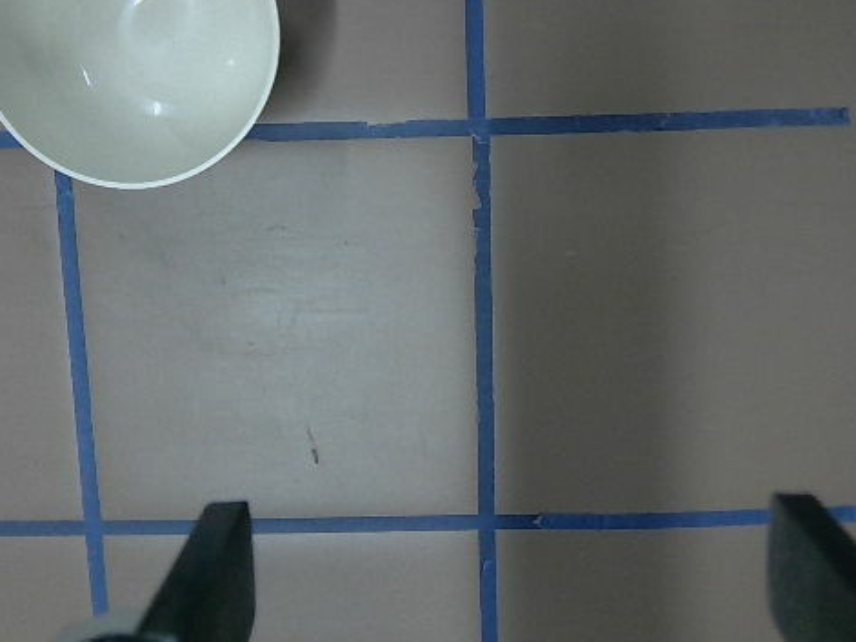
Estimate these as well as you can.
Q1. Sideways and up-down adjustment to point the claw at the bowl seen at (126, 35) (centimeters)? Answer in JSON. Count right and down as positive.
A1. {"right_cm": -18.8, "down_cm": -12.0}

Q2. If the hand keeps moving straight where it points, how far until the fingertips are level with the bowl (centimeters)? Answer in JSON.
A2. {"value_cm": 32.1}

